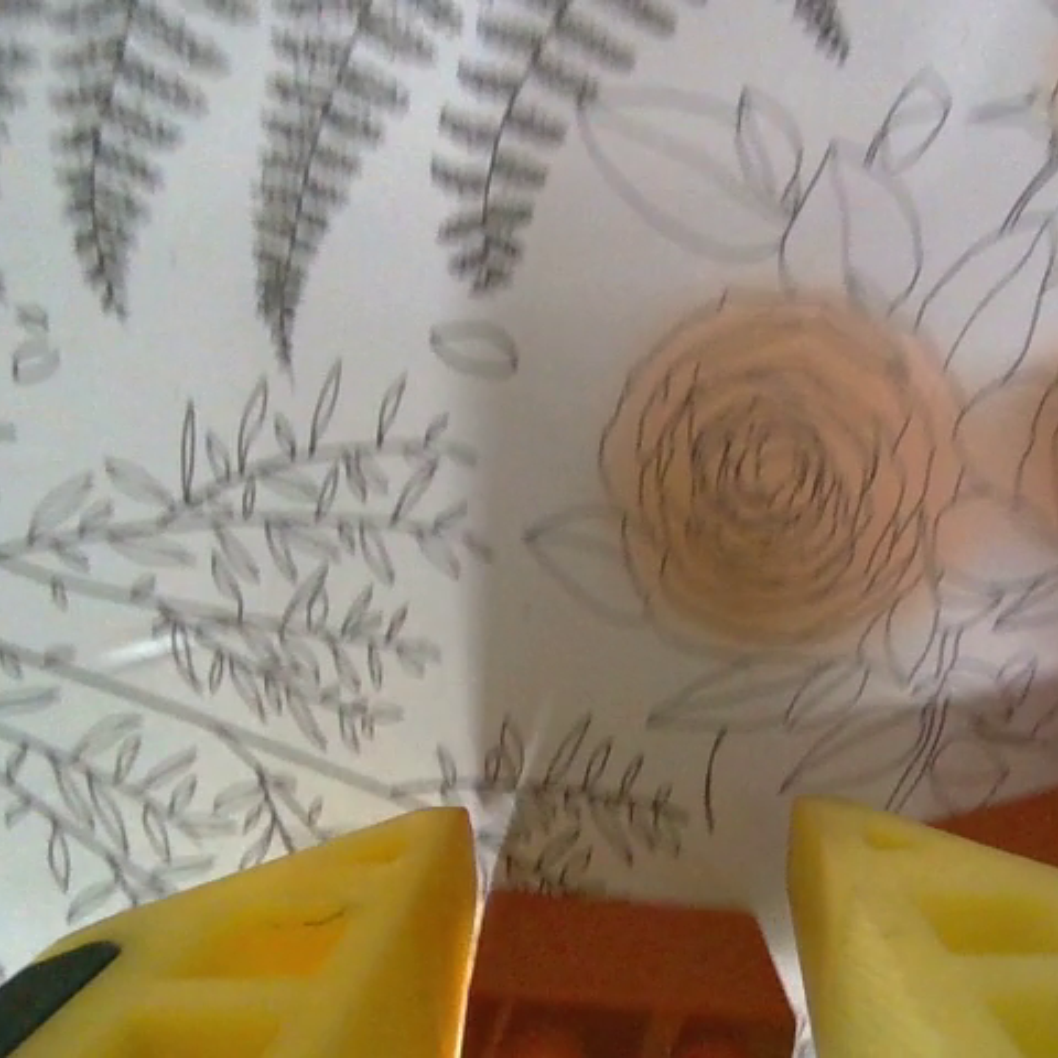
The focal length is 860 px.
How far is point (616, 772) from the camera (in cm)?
9.8
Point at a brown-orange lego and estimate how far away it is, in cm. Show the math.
Pixel: (576, 979)
Opposite edges: (472, 975), (776, 975)
Apparent size = 776 - 472 = 304 px
Real size: about 3.1 cm
Depth = focal length * real size / apparent size = 860 * 3.1 / 304 = 8.8 cm
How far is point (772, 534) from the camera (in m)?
0.096
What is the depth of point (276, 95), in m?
0.089
